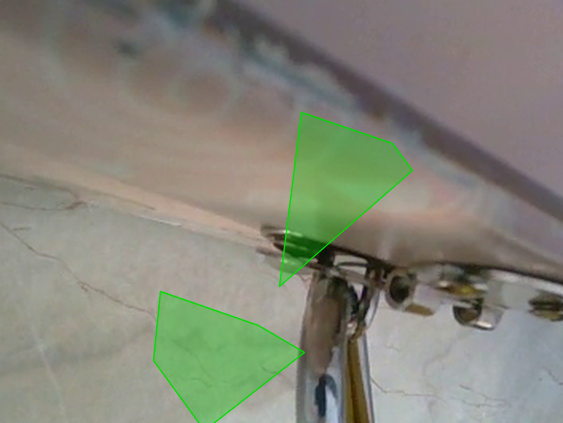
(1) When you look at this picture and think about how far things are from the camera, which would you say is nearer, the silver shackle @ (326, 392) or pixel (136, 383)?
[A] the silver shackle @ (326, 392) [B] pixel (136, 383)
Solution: A
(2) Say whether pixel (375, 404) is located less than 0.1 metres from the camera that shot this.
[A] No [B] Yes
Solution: A
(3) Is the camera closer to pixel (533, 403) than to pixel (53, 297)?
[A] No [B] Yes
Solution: A
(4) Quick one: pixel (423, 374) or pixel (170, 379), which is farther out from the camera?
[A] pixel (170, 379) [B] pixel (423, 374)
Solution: B
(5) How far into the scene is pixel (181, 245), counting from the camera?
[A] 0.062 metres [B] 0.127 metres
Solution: B
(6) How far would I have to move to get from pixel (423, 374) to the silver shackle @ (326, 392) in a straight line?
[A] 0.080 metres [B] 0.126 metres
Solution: B
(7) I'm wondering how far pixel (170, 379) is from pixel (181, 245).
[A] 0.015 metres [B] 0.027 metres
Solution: B
